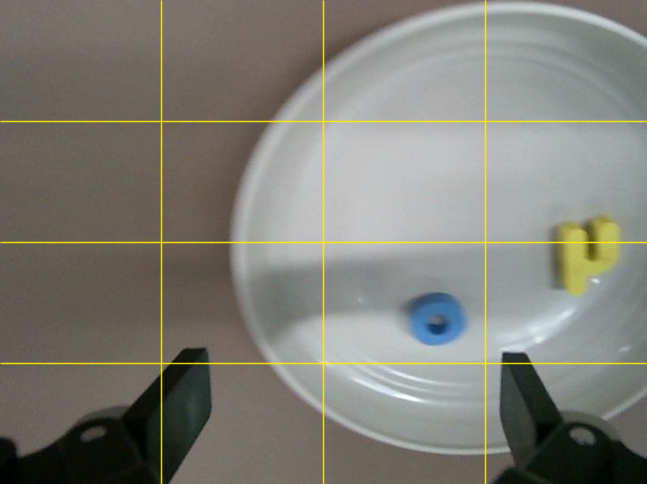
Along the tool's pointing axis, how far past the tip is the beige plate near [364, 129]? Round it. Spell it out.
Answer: four centimetres
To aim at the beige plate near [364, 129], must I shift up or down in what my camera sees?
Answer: up
